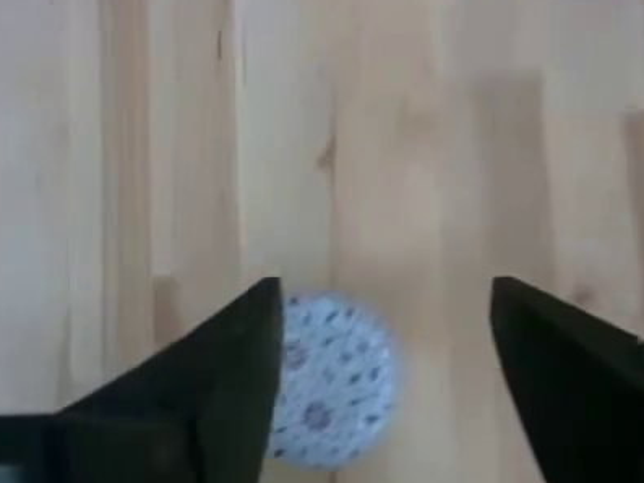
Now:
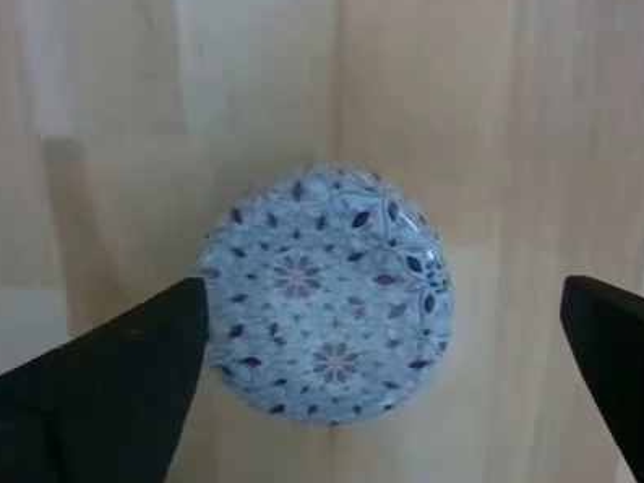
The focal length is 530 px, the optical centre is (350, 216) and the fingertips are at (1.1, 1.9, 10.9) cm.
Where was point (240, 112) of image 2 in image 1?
[273, 262]
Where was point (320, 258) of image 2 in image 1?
[307, 342]
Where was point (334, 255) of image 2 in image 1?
[315, 340]
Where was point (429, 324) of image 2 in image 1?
[376, 389]
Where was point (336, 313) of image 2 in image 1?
[317, 380]
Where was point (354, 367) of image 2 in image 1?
[328, 419]
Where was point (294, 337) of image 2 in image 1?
[291, 397]
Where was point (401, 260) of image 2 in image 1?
[354, 344]
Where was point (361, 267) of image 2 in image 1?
[330, 349]
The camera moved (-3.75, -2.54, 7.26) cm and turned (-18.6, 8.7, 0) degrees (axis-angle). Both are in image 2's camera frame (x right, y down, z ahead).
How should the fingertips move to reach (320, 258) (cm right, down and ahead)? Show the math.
Match in image 1: (307, 342)
Lens distortion: small
Corrected for the turn = (307, 342) rotated by (18.6, -8.7, 0) degrees = (226, 168)
Disparity in x = 226 - 320 = -94 px
Pixels from centre = 226 - 350 = -124 px
Depth = (focal length * move right - pixels from centre * move ahead) / disparity = (530 * (-3.75) - (-124) * 7.26) / (-94) = (-1987.5 - (-900.24)) / (-94) = -1087.26 / (-94) = 11.6 cm
Right of the camera = (x - centre x) * depth / focal length = (320 - 350) * 11.6 / 530 = -0.7 cm
Down from the camera = (y - centre y) * depth / focal length = (258 - 216) * 11.6 / 530 = 0.9 cm
From the fingertips = (right, down, depth) - fingertips = (-0.7, 0.9, 11.6) - (1.1, 1.9, 10.9) = (-1.8, -1.0, 0.7) cm
Between the fingers? maybe
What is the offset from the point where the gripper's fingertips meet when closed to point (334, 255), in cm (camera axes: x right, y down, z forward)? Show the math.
Match in image 1: (315, 340)
Lens distortion: small
Corrected for the turn = (315, 340) rotated by (18.6, -8.7, 0) degrees = (234, 166)
Disparity in x = 234 - 334 = -100 px
Pixels from centre = 234 - 350 = -116 px
Depth = (focal length * move right - pixels from centre * move ahead) / disparity = (530 * (-3.75) - (-116) * 7.26) / (-100) = (-1987.5 - (-842.16)) / (-100) = -1145.34 / (-100) = 11.5 cm
Right of the camera = (x - centre x) * depth / focal length = (334 - 350) * 11.5 / 530 = -0.3 cm
Down from the camera = (y - centre y) * depth / focal length = (255 - 216) * 11.5 / 530 = 0.8 cm
From the fingertips = (right, down, depth) - fingertips = (-0.3, 0.8, 11.5) - (1.1, 1.9, 10.9) = (-1.4, -1.1, 0.6) cm
Between the fingers? maybe
